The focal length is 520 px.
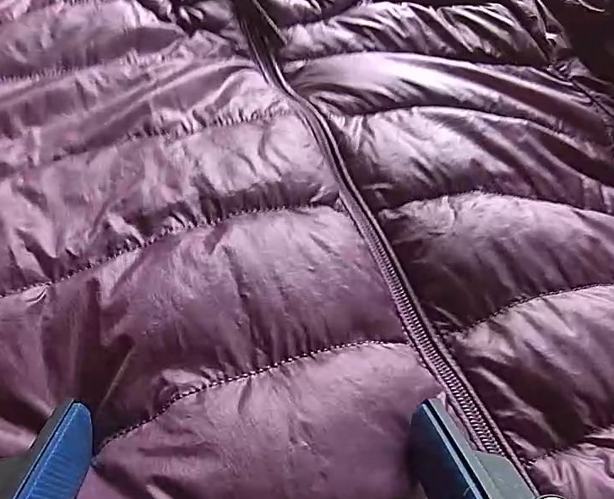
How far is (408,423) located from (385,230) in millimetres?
62

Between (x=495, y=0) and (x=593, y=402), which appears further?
(x=495, y=0)

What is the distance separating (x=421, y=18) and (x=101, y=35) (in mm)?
153

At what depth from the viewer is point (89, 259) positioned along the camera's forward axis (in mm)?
141

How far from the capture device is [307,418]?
11.9 centimetres

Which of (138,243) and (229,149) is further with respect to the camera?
(229,149)

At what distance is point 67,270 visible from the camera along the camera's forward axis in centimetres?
13.7

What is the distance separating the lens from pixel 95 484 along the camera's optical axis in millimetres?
105

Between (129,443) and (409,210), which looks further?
(409,210)

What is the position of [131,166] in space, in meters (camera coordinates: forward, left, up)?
(0.165, 0.057, 0.028)

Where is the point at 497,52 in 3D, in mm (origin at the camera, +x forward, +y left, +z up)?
(237, -96, 98)

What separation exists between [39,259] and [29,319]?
2.0 cm

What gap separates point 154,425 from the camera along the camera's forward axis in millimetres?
116

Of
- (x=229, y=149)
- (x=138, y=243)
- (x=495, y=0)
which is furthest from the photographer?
(x=495, y=0)

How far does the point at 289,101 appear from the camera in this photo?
19.8cm

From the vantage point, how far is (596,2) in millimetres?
239

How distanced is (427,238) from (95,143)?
11.6cm

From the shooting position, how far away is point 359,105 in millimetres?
197

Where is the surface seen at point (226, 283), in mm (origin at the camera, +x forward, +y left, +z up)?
(137, 21, -9)

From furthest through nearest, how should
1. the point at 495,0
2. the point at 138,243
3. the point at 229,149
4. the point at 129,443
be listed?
the point at 495,0 > the point at 229,149 > the point at 138,243 > the point at 129,443

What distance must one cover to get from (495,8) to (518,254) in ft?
0.552

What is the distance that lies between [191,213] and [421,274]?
0.232 ft

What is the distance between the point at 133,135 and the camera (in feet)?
0.579
